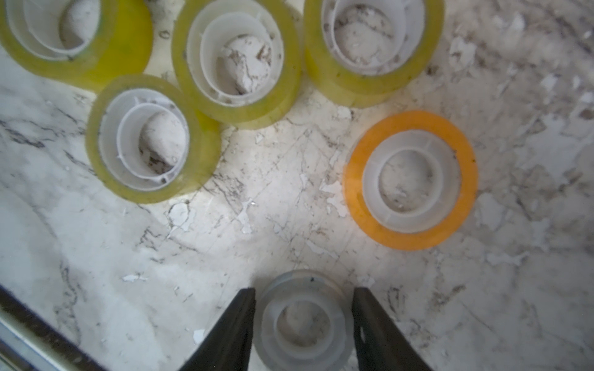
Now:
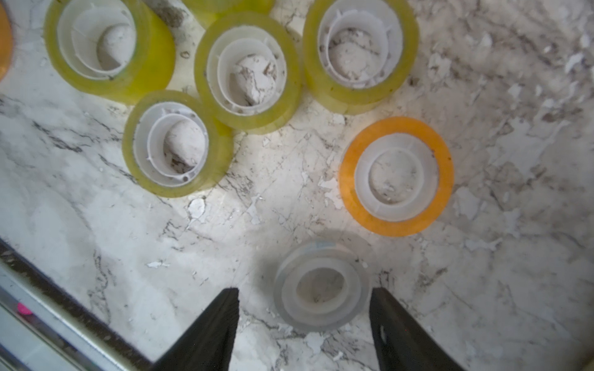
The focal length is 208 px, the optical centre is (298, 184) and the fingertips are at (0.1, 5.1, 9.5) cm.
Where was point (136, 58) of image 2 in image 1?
[101, 34]
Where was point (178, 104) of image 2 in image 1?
[152, 91]
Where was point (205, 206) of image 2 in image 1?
[189, 212]
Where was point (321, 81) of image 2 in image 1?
[325, 66]
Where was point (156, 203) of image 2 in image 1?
[131, 208]
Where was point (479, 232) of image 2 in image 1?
[502, 244]
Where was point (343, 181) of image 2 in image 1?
[349, 185]
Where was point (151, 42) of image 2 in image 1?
[118, 14]
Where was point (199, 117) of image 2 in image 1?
[178, 108]
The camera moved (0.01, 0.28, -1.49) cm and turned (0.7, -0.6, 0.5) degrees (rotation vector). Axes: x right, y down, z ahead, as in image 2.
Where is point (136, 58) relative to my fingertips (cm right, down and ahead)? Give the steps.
Match in image 1: (101, 34)
Lens distortion: small
Corrected for the turn = (101, 34) rotated by (-0.7, 0.6, -0.5) degrees = (105, 41)
Disparity in x = 105 - 136 = -31 px
Pixels from centre = 105 - 298 = -193 px
Depth = (focal length * move right - pixels from centre * move ahead) / disparity = (208 * 0.01 - (-193) * (-1.49)) / (-31) = (2.08 - 287.57) / (-31) = -285.49 / (-31) = 9.2 cm
Right of the camera: about -7.2 cm
Down from the camera: about -5.2 cm
From the fingertips = (right, down, depth) - fingertips = (-7.2, -5.2, 9.2) - (0.1, 5.1, 9.5) = (-7.3, -10.3, -0.3) cm
Between the fingers? no
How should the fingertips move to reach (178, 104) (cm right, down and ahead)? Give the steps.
Match in image 1: (152, 91)
Lens distortion: small
Corrected for the turn = (152, 91) rotated by (-0.7, 0.6, -0.5) degrees = (155, 96)
Disparity in x = 155 - 178 = -23 px
Pixels from centre = 155 - 298 = -143 px
Depth = (focal length * move right - pixels from centre * move ahead) / disparity = (208 * 0.01 - (-143) * (-1.49)) / (-23) = (2.08 - 213.07) / (-23) = -210.99 / (-23) = 9.2 cm
Right of the camera: about -5.3 cm
Down from the camera: about -3.3 cm
From the fingertips = (right, down, depth) - fingertips = (-5.3, -3.3, 9.2) - (0.1, 5.1, 9.5) = (-5.4, -8.4, -0.3) cm
Between the fingers? no
